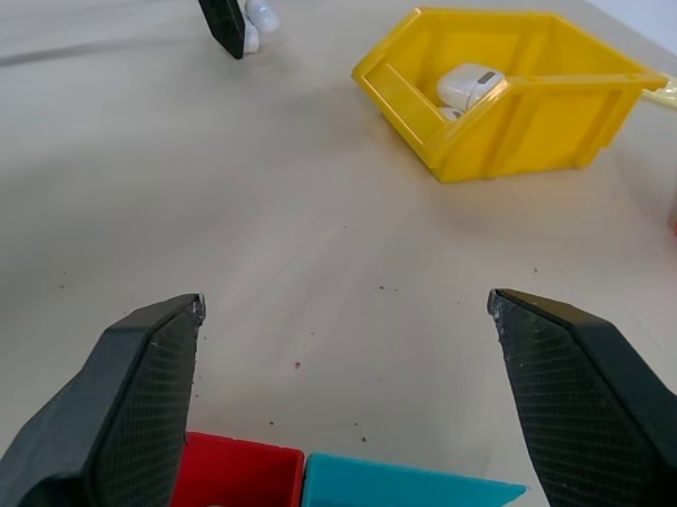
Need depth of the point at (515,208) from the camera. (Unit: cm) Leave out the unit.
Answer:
35.2
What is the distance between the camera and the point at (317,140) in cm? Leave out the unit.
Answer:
36.9
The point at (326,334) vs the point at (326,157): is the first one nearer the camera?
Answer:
Yes.
